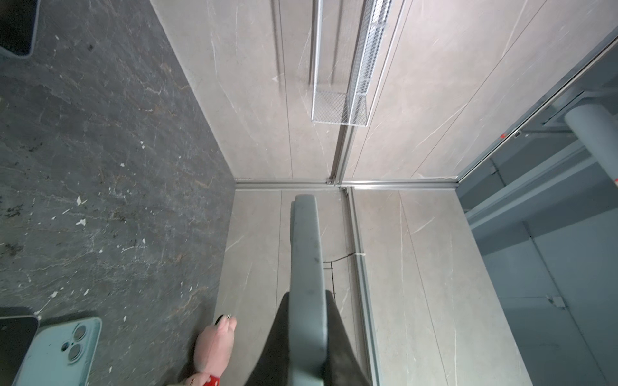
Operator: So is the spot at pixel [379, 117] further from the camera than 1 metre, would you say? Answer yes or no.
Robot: No.
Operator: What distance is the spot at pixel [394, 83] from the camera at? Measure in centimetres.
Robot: 55.0 centimetres.
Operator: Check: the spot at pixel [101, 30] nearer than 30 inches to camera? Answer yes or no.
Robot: Yes.
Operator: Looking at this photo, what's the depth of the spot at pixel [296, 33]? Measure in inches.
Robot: 17.9 inches.
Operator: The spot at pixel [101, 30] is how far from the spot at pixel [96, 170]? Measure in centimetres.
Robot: 17.5 centimetres.
